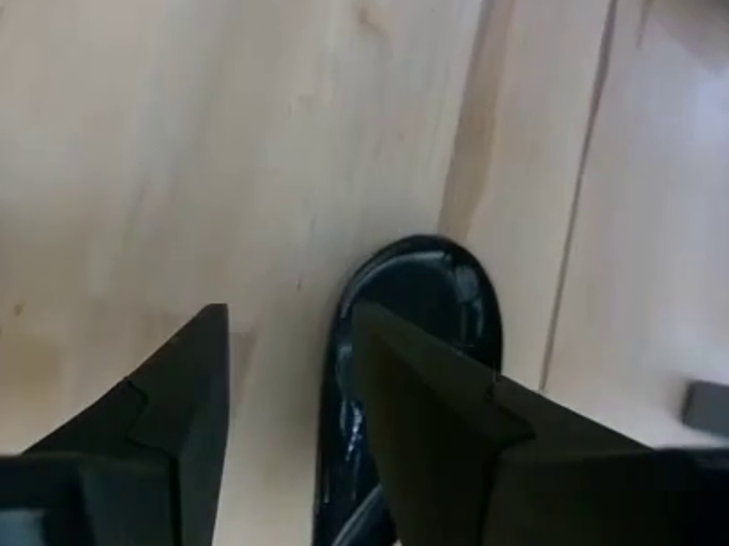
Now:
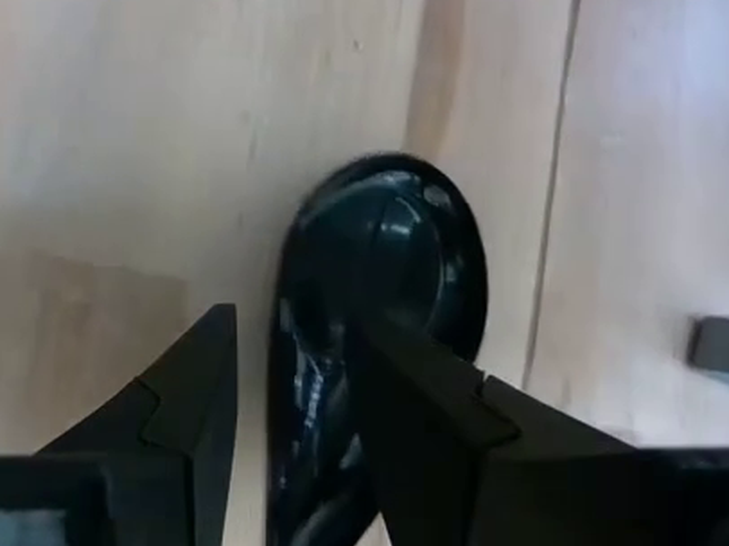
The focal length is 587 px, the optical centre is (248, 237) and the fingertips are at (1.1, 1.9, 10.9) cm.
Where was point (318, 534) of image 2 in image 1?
[354, 543]
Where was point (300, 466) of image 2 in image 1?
[342, 483]
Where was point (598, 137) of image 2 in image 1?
[608, 222]
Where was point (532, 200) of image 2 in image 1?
[546, 273]
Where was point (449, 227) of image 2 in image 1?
[473, 296]
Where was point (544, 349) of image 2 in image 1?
[554, 393]
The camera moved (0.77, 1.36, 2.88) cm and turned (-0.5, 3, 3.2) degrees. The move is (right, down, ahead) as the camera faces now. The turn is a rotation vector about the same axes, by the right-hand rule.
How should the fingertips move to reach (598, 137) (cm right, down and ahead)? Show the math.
Same point in image 1: (608, 222)
Lens distortion: small
Corrected for the turn = (608, 222) rotated by (0.5, -3, -3.2) degrees = (566, 199)
Disparity in y = 199 - 137 = 62 px
Pixels from centre = 199 - 237 = -38 px
Depth = (focal length × move down - pixels from centre × move ahead) / disparity = (587 × 1.36 - (-38) × 2.88) / 62 = (798.32 - (-109.44)) / 62 = 907.76 / 62 = 14.6 cm
Right of the camera = (x - centre x) × depth / focal length = (598 - 248) × 14.6 / 587 = 8.7 cm
Down from the camera = (y - centre y) × depth / focal length = (137 - 237) × 14.6 / 587 = -2.5 cm
From the fingertips = (right, down, depth) - fingertips = (8.7, -2.5, 14.6) - (1.1, 1.9, 10.9) = (7.6, -4.4, 3.7) cm
Between the fingers? no
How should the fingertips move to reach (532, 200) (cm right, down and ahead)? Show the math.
Same point in image 1: (546, 273)
Lens distortion: small
Corrected for the turn = (546, 273) rotated by (0.5, -3, -3.2) degrees = (510, 252)
Disparity in y = 252 - 200 = 52 px
Pixels from centre = 252 - 237 = 15 px
Depth = (focal length × move down - pixels from centre × move ahead) / disparity = (587 × 1.36 - 15 × 2.88) / 52 = (798.32 - 43.2) / 52 = 755.12 / 52 = 14.5 cm
Right of the camera = (x - centre x) × depth / focal length = (532 - 248) × 14.5 / 587 = 7.0 cm
Down from the camera = (y - centre y) × depth / focal length = (200 - 237) × 14.5 / 587 = -0.9 cm
From the fingertips = (right, down, depth) - fingertips = (7.0, -0.9, 14.5) - (1.1, 1.9, 10.9) = (5.9, -2.8, 3.6) cm
Between the fingers? no
